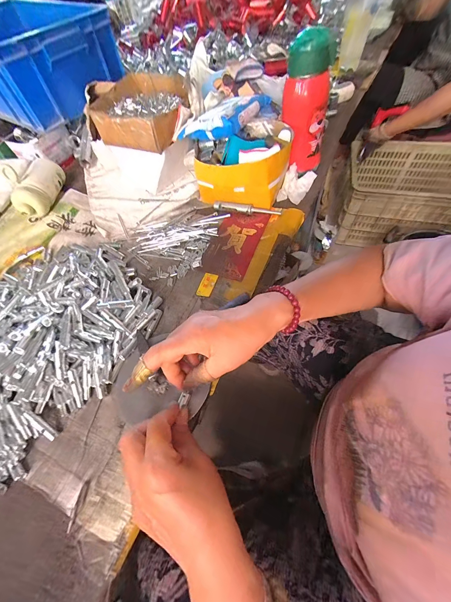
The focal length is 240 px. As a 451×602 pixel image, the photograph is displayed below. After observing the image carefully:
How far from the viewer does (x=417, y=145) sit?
104.0 cm

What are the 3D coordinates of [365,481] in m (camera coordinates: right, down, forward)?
(0.149, 0.192, 0.257)

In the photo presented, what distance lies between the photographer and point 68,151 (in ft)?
2.126

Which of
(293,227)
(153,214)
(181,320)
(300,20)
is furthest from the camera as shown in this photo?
(300,20)

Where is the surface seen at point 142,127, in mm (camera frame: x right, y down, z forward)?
(-151, -315, 436)

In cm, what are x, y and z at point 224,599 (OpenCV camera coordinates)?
(-0.1, 22.3, 18.0)

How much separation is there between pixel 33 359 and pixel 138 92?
600mm

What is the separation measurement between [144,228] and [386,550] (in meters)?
0.565

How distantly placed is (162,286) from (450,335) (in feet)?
1.243

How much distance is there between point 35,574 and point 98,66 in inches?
36.72

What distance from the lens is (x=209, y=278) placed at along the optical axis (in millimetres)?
408

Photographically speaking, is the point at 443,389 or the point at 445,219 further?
the point at 445,219

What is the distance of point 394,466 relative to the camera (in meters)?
0.232

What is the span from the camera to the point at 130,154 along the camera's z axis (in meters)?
0.549

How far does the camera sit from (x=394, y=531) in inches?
8.50

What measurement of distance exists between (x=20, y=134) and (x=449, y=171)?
1.636m

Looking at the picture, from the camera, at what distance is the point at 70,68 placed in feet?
1.853

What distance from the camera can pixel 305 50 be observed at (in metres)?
0.368

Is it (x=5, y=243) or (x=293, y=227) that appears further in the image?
(x=5, y=243)

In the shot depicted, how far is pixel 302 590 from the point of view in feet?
1.011

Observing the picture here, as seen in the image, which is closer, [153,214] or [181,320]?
[181,320]

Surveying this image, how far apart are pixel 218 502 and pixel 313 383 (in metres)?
0.305

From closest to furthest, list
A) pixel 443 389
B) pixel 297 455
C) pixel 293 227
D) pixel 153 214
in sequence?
pixel 443 389
pixel 293 227
pixel 153 214
pixel 297 455
